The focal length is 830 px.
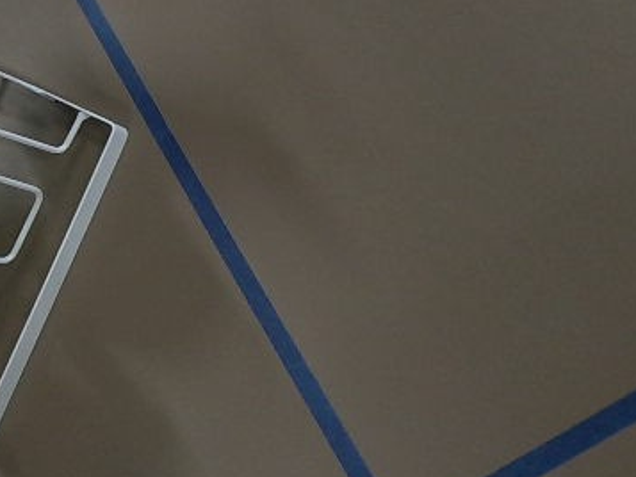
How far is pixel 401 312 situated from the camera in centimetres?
37.8

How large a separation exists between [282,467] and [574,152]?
18.9 cm

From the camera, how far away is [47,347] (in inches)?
16.99

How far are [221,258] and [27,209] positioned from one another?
4.77 inches

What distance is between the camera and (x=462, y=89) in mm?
381

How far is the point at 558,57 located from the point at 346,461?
0.20m

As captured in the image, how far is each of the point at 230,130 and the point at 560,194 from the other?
15.8 cm

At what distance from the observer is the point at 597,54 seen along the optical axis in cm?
36.6

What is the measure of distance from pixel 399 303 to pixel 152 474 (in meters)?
0.15

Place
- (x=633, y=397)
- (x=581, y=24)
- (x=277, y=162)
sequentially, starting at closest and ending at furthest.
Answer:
(x=633, y=397) < (x=581, y=24) < (x=277, y=162)

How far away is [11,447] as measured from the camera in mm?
431

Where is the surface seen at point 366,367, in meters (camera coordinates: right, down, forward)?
(0.021, 0.057, 0.379)

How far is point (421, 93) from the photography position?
387 mm

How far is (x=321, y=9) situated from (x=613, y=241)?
17.2cm

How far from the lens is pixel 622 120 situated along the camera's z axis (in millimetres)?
359

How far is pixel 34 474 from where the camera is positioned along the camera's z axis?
425mm

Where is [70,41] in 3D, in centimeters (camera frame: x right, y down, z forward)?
(-14.0, -11.1, 45.2)

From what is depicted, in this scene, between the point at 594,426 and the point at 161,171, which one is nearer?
the point at 594,426

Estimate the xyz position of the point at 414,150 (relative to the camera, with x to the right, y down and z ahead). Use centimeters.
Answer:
(4.3, -4.0, 38.4)

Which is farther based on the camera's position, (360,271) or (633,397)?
(360,271)

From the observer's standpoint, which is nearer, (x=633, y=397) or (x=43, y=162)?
(x=633, y=397)

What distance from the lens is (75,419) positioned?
1.383 feet

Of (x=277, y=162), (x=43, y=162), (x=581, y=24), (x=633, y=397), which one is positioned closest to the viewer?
(x=633, y=397)
